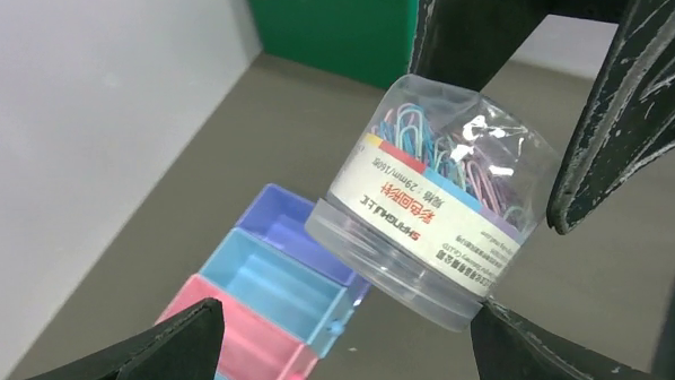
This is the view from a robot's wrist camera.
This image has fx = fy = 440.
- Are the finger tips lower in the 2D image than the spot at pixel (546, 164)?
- Yes.
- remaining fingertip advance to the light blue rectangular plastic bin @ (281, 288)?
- Looking down the gripper's axis, the fingertips are behind the light blue rectangular plastic bin @ (281, 288) by 25 centimeters.
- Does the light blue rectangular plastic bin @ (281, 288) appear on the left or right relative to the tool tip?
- Relative to the end effector, the light blue rectangular plastic bin @ (281, 288) falls on the left.
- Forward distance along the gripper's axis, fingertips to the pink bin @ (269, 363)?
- To be level with the pink bin @ (269, 363), the gripper must still advance 16 centimeters.
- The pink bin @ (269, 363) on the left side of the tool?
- Yes
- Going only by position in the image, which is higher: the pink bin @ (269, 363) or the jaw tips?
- In the image, the jaw tips appear higher than the pink bin @ (269, 363).
